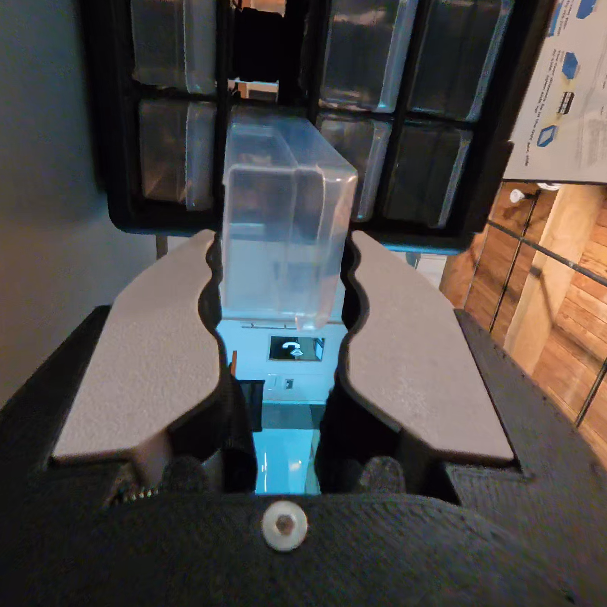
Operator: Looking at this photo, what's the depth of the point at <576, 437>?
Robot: 70 millimeters
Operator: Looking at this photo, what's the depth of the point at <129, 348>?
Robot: 80 millimeters
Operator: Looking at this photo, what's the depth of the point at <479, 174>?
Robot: 205 millimeters
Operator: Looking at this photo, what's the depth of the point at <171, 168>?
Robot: 193 millimeters
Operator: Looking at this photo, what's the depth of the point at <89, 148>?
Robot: 177 millimeters
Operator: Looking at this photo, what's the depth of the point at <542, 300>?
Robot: 3392 millimeters
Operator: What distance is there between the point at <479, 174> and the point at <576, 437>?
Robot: 170 millimeters
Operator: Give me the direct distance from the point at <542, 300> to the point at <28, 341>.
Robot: 3877 millimeters
